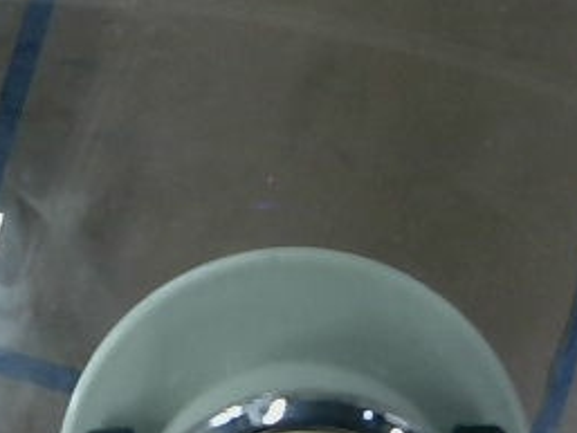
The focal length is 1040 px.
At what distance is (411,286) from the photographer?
146 millimetres

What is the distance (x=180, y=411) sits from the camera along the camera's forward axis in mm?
138

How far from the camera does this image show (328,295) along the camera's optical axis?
14.4cm

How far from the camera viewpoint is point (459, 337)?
0.483ft

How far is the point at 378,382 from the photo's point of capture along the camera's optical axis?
5.45 inches

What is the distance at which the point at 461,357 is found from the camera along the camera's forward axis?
0.147 m

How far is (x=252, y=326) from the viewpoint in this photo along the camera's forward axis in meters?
0.141

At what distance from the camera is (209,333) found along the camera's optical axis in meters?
0.141

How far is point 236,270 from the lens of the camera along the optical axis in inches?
5.72

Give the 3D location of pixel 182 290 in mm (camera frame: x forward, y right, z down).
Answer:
(145, -15, 10)
